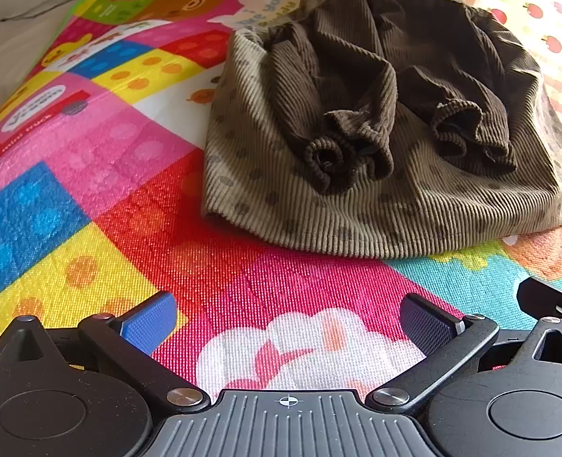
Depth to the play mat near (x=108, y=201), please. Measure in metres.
0.23

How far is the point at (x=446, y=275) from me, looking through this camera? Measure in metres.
0.20

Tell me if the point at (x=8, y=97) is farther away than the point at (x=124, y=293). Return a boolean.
true

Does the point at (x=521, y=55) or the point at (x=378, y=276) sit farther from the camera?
point at (x=521, y=55)

